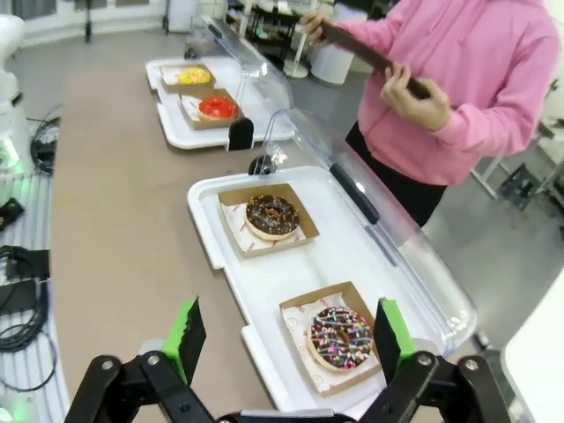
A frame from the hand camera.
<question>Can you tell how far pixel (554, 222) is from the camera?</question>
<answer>289.5 centimeters</answer>
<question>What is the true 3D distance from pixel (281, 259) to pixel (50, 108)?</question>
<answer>245.2 centimeters</answer>
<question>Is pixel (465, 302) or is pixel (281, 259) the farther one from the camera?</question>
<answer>pixel (281, 259)</answer>
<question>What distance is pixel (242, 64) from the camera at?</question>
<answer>57.4 centimeters</answer>
